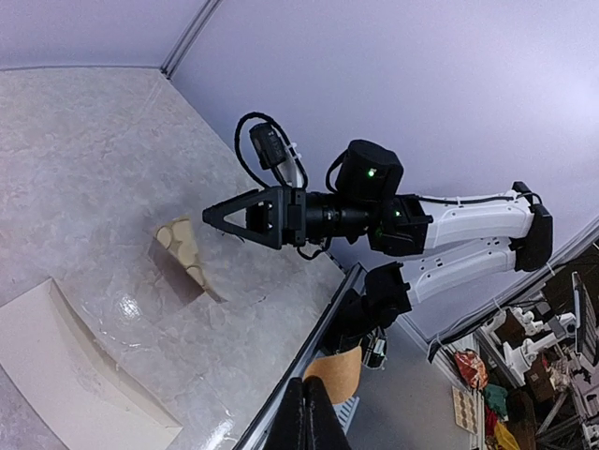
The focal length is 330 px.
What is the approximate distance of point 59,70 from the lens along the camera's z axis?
0.481 metres

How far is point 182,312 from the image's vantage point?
39.6 centimetres

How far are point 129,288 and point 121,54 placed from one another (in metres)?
0.598

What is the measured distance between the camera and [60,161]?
1.276 ft

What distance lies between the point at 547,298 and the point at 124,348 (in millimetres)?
826

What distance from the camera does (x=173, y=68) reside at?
819 mm

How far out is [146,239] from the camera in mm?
427

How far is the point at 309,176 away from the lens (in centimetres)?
77.1

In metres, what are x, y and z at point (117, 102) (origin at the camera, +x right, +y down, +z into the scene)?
(-0.362, -0.243, 0.555)

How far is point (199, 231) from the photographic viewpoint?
1.676 feet

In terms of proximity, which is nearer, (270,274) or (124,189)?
(124,189)

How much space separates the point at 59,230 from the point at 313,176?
55.7 centimetres

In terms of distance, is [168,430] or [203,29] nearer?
[168,430]

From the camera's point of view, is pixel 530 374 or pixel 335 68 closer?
pixel 335 68

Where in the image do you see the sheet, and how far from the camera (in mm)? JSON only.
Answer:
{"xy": [182, 250], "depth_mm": 405}

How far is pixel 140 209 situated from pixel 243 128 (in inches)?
16.37

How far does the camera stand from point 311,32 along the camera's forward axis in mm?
659

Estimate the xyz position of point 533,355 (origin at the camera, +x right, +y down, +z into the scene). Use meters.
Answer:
(0.922, 0.515, 1.017)
